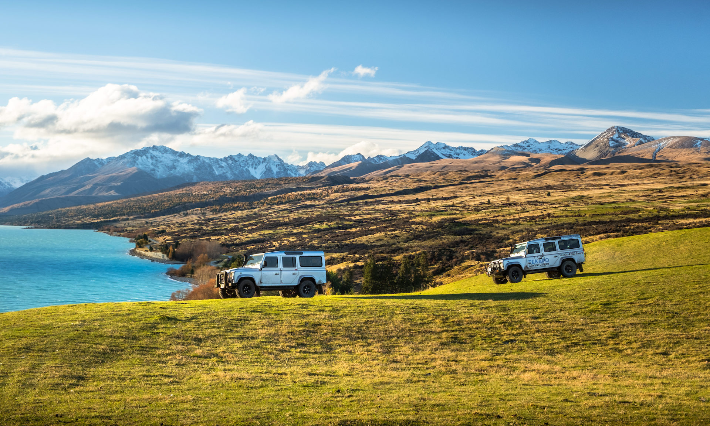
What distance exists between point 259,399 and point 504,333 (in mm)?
11082

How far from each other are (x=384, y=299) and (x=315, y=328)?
662 cm

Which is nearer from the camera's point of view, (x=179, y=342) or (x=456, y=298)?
(x=179, y=342)

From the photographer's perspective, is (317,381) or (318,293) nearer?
(317,381)

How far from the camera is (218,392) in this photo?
12.6m

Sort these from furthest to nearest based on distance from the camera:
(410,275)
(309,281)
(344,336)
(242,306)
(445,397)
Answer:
(410,275), (309,281), (242,306), (344,336), (445,397)

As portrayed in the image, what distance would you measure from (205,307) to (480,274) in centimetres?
2755

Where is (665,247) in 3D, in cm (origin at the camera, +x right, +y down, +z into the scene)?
(2335, 259, 3450)

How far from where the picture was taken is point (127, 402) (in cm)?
1130

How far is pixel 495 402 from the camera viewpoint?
11.8 m

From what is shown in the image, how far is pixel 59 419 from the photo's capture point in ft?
32.6

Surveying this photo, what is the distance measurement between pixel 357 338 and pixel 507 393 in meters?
7.07

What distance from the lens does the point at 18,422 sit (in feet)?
31.7

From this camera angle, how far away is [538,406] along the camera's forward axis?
11398 mm

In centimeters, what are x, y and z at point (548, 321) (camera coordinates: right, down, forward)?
(839, 470, 1981)

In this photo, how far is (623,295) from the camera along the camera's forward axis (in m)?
22.5

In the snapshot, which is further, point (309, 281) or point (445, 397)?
point (309, 281)

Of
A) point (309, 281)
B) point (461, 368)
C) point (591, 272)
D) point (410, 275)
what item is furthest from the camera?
point (410, 275)

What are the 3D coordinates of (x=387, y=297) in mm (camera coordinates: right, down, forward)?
(1883, 4872, 26359)

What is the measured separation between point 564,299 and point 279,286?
14.9 m

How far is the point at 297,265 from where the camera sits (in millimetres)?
25656

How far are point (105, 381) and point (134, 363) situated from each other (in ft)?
6.40

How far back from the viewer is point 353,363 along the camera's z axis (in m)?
16.0
